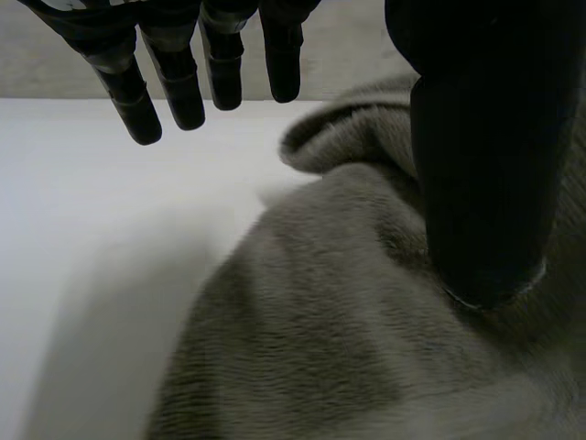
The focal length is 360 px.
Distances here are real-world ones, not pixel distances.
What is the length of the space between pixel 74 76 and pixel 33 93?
7.1 cm

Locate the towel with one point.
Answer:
(320, 348)

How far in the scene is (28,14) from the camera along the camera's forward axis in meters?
0.553

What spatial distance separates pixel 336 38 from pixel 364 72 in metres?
0.106

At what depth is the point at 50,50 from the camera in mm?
583

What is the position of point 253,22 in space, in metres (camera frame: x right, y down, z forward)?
(-0.077, -0.380, 0.677)

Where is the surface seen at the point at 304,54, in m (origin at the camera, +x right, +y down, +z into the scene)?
(0.022, -0.348, 0.739)

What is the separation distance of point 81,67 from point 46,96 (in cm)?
7.9

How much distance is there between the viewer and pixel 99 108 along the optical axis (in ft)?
1.949

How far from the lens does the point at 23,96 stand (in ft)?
1.955

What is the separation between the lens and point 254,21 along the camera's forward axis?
67.7 centimetres

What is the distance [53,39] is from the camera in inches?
22.77

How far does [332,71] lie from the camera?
2.563 feet

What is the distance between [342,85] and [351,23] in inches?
4.89

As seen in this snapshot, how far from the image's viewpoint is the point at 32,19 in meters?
0.558
